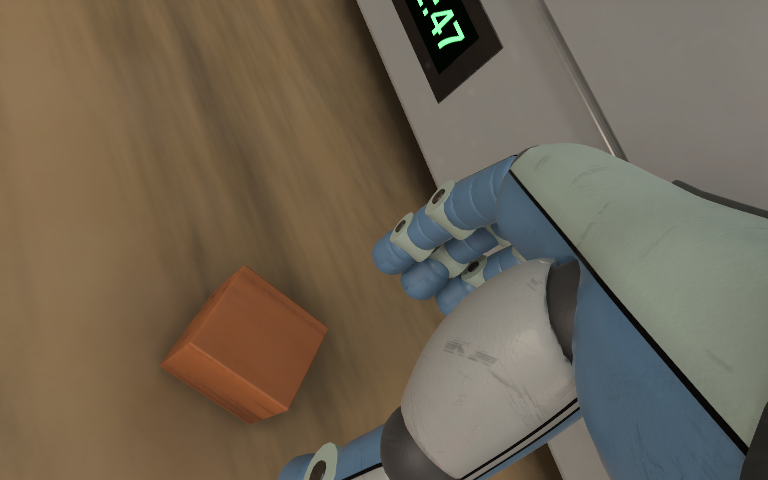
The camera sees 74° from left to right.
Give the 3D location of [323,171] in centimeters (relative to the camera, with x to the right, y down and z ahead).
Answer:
(-3.6, -4.1, 30.5)

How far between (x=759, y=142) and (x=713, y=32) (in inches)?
1.93

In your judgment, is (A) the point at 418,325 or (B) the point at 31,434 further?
(A) the point at 418,325

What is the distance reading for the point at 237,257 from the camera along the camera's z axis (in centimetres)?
24.6

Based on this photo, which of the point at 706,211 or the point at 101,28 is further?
the point at 101,28

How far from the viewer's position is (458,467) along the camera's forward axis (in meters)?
0.08

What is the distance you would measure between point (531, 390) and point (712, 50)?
8.09 inches

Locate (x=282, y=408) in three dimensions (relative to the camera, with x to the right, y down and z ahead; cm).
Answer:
(-3.8, 6.3, 19.3)

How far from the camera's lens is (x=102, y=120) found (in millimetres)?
233

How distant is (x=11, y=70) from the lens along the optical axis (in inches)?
8.54

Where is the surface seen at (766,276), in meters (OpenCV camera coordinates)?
(0.040, 0.004, 0.054)

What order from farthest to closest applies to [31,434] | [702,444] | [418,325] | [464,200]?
[418,325] > [31,434] > [464,200] > [702,444]

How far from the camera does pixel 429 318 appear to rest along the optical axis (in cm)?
30.9

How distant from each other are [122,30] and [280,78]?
8.9 cm

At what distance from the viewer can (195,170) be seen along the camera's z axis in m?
0.25

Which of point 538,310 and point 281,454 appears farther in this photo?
point 281,454

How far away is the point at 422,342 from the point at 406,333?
0.01m

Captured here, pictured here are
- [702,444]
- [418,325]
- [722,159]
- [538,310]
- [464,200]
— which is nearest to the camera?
[702,444]

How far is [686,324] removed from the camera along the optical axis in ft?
0.18

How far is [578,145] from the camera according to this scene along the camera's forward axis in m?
0.11

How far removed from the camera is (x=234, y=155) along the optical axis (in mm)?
270

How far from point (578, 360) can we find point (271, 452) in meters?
0.18

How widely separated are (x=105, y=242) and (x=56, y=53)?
0.09 meters
